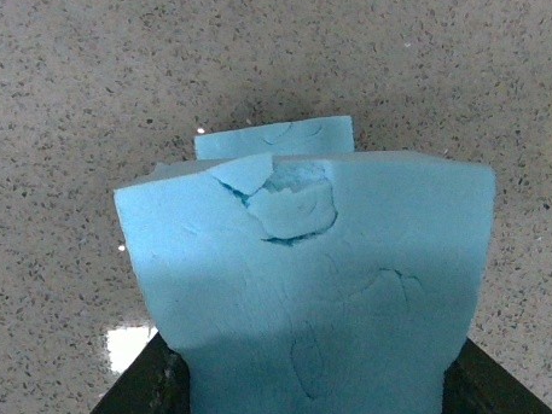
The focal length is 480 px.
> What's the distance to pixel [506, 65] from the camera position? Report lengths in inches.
10.0
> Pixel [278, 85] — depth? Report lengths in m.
0.245
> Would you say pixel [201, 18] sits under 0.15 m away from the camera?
no
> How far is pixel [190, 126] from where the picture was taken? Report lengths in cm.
24.1
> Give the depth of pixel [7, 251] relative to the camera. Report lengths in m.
0.230
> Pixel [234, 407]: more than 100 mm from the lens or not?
no
